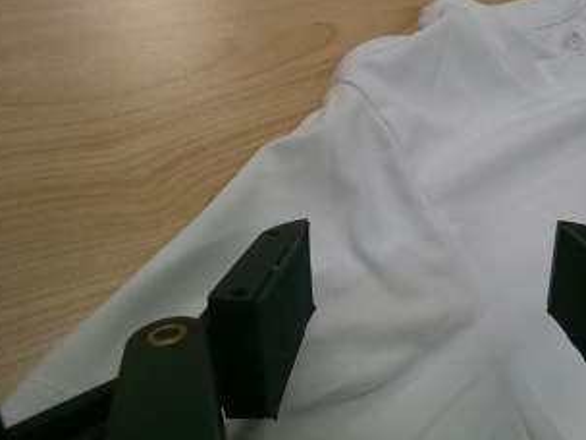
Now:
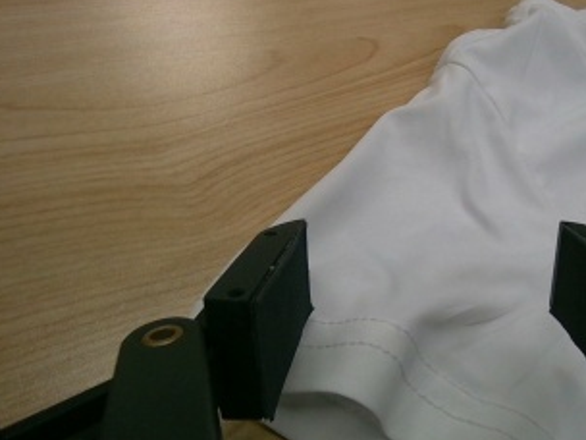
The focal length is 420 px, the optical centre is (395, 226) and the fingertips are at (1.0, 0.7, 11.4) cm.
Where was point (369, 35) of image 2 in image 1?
[326, 20]
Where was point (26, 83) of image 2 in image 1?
out of view
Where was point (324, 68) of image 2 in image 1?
[281, 55]
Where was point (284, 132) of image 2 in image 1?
[240, 122]
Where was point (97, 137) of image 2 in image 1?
[43, 134]
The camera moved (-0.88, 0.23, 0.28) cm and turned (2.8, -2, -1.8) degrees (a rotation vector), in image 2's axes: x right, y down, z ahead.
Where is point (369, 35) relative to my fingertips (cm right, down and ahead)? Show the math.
Same point in image 1: (326, 20)
Lens distortion: small
Without the rotation = (326, 20) rotated by (-2.8, 2, 1.8) degrees = (348, 44)
Parallax in x = 348 − 369 = -21 px
Pixels from centre = 348 − 395 = -47 px
Depth = (focal length × move right − pixels from centre × move ahead) / parallax = (420 × (-0.88) − (-47) × 0.28) / (-21) = (-369.6 − (-13.16)) / (-21) = -356.44 / (-21) = 17.0 cm
Right of the camera = (x − centre x) × depth / focal length = (369 − 395) × 17.0 / 420 = -1.1 cm
Down from the camera = (y − centre y) × depth / focal length = (35 − 226) × 17.0 / 420 = -7.7 cm
From the fingertips = (right, down, depth) − fingertips = (-1.1, -7.7, 17.0) − (1.0, 0.7, 11.4) = (-2.1, -8.4, 5.6) cm
Between the fingers? no
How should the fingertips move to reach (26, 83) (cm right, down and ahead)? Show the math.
Same point in image 1: out of view, so can't triangulate
Depth ≈ 12.4 cm
Right of the camera = (x − centre x) × depth / focal length = (26 − 395) × 12.4 / 420 = -10.9 cm
Down from the camera = (y − centre y) × depth / focal length = (83 − 226) × 12.4 / 420 = -4.2 cm
From the fingertips = (right, down, depth) − fingertips = (-10.9, -4.2, 12.4) − (1.0, 0.7, 11.4) = (-11.9, -4.9, 1.0) cm
Between the fingers? no
